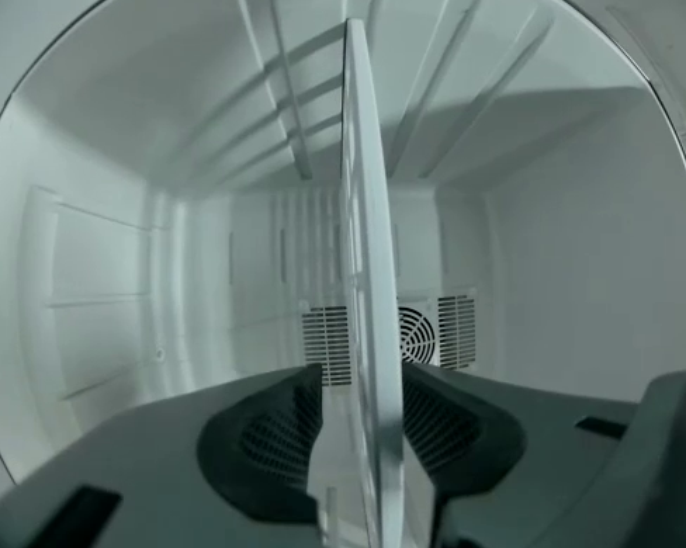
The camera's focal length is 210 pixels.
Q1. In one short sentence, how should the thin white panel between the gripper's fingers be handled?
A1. Hold it firmly but gently by its edges, and keep it from scraping the surrounding walls.

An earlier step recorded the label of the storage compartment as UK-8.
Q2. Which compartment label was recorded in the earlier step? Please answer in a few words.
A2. Compartment label UK-8

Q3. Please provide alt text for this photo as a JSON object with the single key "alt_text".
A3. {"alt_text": "A gripper with dark ridged pads at a thin white panel, facing a pale interior with vents in the back wall."}

Q4. Checking: how far is the point at (243, 283) from my camera right now? (Unit: centimeters)
A4. 21.8

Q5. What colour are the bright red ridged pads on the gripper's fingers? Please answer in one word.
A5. Black

Q6. Depth reading at the point at (182, 262)? (Unit: centimeters)
A6. 21.4

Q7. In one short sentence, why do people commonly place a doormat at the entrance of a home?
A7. A doormat helps remove dirt and moisture from shoes before people step inside.

Q8. Identify the one closer to the camera: the point at (222, 302) or the point at (416, 121).
A8. point at (416, 121)

Q9. the depth at the fan grille at (428, 336)? (Unit: centimeters)
A9. 21.5

